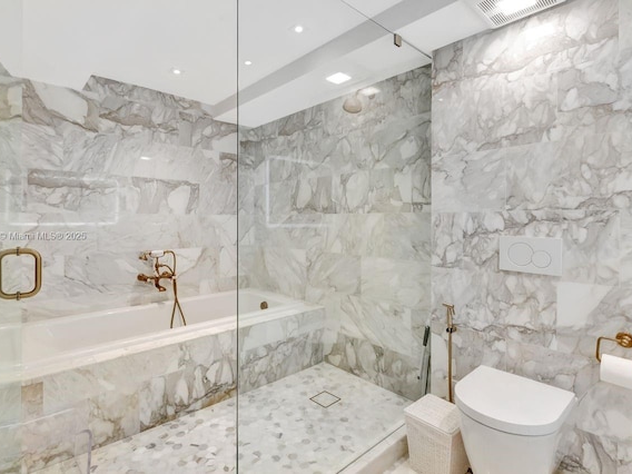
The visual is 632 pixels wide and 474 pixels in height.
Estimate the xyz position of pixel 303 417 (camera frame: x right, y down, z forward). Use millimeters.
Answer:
(-78, 1078, 2057)

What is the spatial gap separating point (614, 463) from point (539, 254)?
972 millimetres

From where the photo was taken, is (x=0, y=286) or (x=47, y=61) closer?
(x=0, y=286)

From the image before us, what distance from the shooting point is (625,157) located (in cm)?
157

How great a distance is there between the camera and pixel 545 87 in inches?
69.8

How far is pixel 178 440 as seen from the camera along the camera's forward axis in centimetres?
191

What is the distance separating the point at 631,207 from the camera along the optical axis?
1.55 m

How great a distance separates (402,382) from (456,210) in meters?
1.18

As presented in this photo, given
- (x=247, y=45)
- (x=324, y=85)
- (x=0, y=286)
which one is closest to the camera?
(x=0, y=286)

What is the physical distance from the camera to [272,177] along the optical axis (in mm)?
1820

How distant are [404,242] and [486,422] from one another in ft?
3.78

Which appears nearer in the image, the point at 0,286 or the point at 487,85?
the point at 0,286

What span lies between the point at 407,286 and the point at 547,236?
2.78 ft

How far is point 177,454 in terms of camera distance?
1799mm

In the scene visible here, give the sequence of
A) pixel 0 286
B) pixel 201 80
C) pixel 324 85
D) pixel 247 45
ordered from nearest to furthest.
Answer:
pixel 0 286
pixel 247 45
pixel 324 85
pixel 201 80

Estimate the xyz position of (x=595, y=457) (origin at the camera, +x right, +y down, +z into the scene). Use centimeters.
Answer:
(129, 102, 164)

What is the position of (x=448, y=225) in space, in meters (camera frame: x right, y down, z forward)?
(0.81, -0.07, 2.13)

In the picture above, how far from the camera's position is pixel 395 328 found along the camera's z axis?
7.66 feet

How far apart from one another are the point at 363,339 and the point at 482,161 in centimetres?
132

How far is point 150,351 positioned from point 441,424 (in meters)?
1.63

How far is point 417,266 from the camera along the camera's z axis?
2.32 metres

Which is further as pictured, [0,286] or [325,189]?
[325,189]

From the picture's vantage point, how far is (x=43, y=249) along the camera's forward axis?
246 cm
